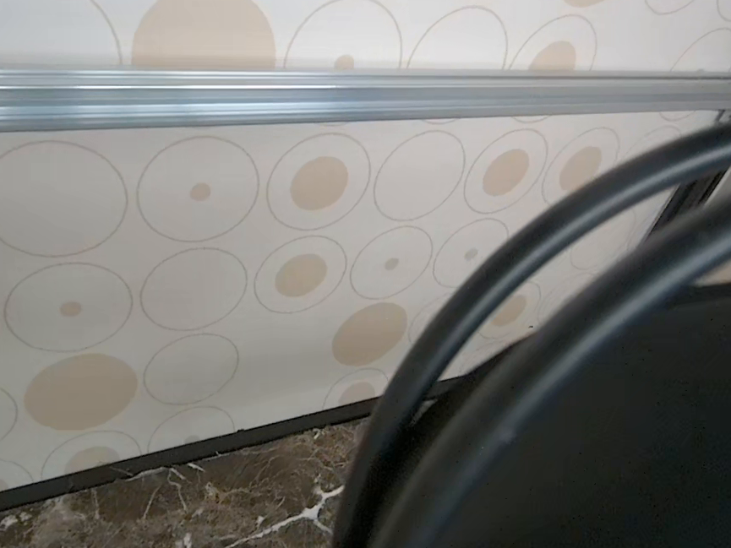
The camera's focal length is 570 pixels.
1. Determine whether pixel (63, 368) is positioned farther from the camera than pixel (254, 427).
no
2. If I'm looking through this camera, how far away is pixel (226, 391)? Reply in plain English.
Relative to the camera, pixel (226, 391) sits at a depth of 67.3 cm.
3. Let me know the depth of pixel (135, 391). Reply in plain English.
The distance from the camera to pixel (135, 391) is 60.7 cm.
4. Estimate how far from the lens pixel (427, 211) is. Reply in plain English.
Pixel (427, 211) appears at a camera distance of 62.0 cm.
